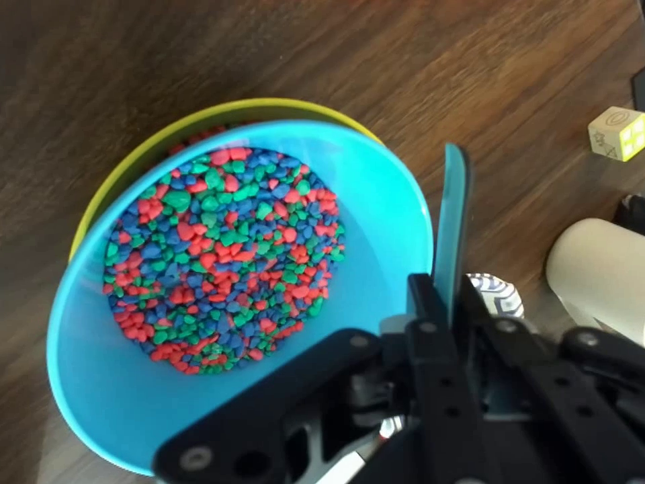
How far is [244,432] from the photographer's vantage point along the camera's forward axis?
90 mm

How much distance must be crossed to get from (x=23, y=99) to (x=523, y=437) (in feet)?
0.817

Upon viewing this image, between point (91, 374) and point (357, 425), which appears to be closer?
point (357, 425)

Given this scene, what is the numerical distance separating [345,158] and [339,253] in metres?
0.073

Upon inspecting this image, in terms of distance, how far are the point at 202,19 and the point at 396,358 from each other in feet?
0.672

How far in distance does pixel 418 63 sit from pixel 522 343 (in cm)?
23.2

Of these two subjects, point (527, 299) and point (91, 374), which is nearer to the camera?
point (91, 374)

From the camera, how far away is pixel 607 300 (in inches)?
14.75

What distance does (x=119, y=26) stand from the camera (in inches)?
9.37

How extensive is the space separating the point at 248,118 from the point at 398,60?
0.428 ft

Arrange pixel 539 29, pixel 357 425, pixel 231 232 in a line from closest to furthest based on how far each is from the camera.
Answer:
pixel 357 425 < pixel 231 232 < pixel 539 29

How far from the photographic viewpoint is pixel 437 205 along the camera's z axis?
354 millimetres

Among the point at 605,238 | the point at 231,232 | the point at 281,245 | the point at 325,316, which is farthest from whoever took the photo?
the point at 605,238

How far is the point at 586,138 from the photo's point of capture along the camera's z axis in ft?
1.271

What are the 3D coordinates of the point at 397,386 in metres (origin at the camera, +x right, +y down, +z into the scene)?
(0.019, 0.036, 0.122)

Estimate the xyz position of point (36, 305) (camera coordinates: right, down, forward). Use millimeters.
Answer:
(-152, 34, 273)

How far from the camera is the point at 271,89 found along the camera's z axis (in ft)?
0.907

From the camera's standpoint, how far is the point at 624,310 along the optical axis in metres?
0.362

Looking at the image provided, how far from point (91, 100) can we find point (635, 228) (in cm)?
42.9

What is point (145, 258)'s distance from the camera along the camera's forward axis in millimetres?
233

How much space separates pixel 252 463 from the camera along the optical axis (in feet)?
0.285

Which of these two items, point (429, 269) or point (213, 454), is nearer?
point (213, 454)

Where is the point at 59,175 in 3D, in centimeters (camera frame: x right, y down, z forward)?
(-13.0, -3.3, 25.3)
